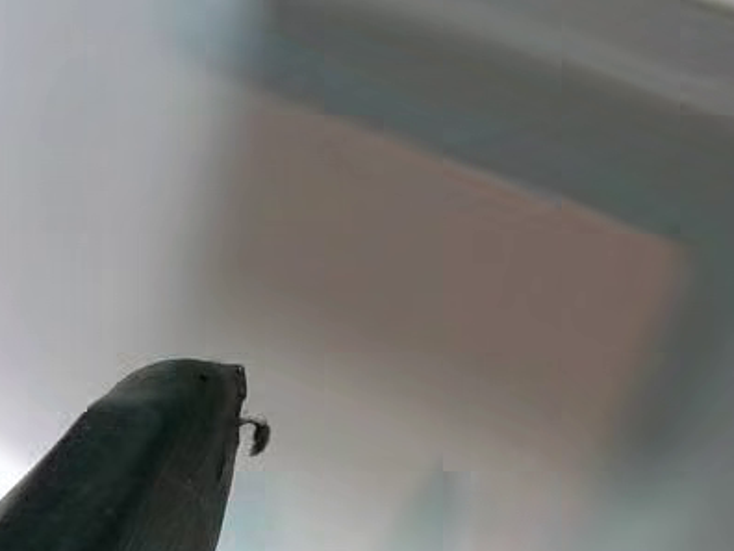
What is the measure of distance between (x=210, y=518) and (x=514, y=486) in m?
0.132

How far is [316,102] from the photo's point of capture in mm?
204

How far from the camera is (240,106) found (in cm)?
21.5

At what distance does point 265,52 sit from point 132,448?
156 mm

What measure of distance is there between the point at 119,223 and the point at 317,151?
2.83 inches

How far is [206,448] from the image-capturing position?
0.278 feet

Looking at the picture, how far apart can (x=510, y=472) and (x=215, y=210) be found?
113mm

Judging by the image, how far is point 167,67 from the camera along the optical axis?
0.222m

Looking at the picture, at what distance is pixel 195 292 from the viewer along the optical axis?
0.232 metres

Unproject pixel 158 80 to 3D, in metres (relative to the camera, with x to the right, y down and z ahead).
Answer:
(-0.059, -0.055, 0.224)

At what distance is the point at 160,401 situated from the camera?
0.080 meters

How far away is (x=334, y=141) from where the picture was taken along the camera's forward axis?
20.4 centimetres

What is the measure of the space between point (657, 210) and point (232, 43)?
12.1 centimetres

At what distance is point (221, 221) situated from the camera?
0.737ft

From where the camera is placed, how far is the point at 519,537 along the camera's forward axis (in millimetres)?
206

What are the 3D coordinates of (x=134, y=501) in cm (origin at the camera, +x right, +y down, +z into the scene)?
(-2.0, 2.0, 6.6)

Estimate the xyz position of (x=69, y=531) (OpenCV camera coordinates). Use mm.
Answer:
(-24, 21, 62)
